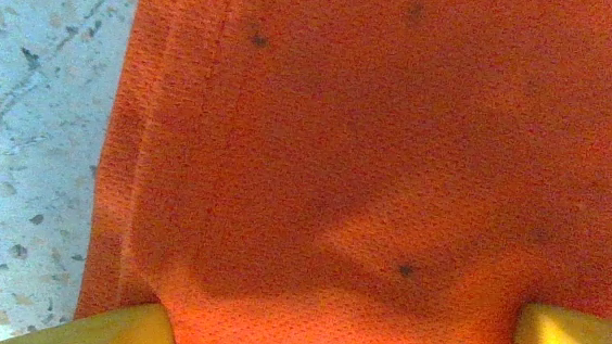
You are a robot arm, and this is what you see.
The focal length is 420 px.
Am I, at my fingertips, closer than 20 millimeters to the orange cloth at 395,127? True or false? false
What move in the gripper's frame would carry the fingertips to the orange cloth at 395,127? right by 10 millimeters, up by 44 millimeters and forward by 7 millimeters
